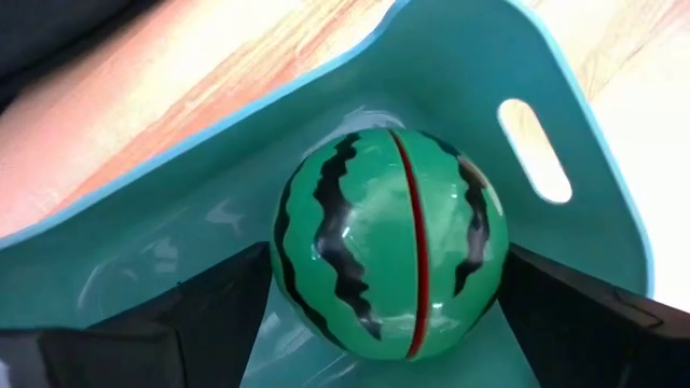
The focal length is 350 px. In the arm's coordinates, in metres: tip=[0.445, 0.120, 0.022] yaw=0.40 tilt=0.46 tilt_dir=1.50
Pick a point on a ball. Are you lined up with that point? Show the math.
Ball: pixel (389, 238)
Where the gripper would land: (380, 254)
Error right in the image ≈ -0.008 m (measured parallel to the ground, though from here the point appears right of the landing spot)
Error up in the image ≈ 0.008 m
Image right, in the arm's axes = (cos(yaw), sin(yaw)) = (cos(0.40), sin(0.40)) = (0.921, 0.389)
Image up, in the arm's axes = (-sin(yaw), cos(yaw)) = (-0.389, 0.921)
Move = error right × image right + error up × image up = -0.008 × (0.921, 0.389) + 0.008 × (-0.389, 0.921) = (-0.010, 0.004) m
New position = tip + move = (0.445, 0.120) + (-0.010, 0.004) = (0.435, 0.124) m
Length of the move = √((-0.010)² + 0.004²) = 0.011 m
Lined up (within 0.02 m)? 0.011 < 0.02, so yes
